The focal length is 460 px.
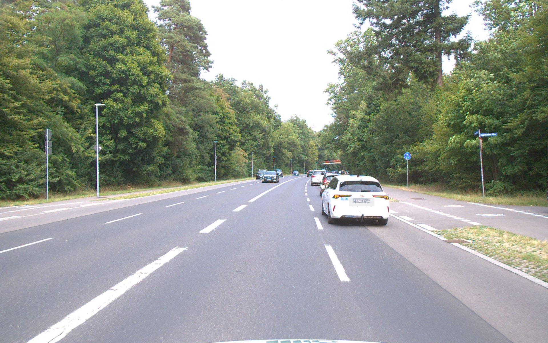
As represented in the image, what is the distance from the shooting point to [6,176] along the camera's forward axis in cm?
2421

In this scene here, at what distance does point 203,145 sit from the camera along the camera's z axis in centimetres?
7069

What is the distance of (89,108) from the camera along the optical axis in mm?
32329

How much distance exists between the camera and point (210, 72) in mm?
70880

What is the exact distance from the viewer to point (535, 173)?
2641 cm

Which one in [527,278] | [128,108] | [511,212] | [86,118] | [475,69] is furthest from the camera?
[128,108]

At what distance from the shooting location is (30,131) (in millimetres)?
24458

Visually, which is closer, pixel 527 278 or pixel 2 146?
pixel 527 278

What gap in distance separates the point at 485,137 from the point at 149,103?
24.3 meters

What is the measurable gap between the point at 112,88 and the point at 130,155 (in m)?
5.31

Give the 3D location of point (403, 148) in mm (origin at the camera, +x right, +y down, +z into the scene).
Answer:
(12355, -1874, 45603)

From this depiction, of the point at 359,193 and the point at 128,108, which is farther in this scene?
the point at 128,108

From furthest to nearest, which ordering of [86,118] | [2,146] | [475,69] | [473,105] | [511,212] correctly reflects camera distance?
1. [86,118]
2. [475,69]
3. [473,105]
4. [2,146]
5. [511,212]

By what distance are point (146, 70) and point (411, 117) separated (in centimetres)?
2934

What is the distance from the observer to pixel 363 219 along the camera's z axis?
1243 centimetres

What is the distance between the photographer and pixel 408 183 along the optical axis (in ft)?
152

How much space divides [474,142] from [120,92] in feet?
90.9

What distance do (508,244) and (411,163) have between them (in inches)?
1429

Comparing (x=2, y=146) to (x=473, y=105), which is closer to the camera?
(x=2, y=146)

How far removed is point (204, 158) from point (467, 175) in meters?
48.6

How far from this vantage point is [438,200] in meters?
24.4

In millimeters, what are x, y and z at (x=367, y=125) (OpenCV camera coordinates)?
(11641, -5459, 60531)

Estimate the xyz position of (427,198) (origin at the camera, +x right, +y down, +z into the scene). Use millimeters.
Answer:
(8383, 1608, 25854)
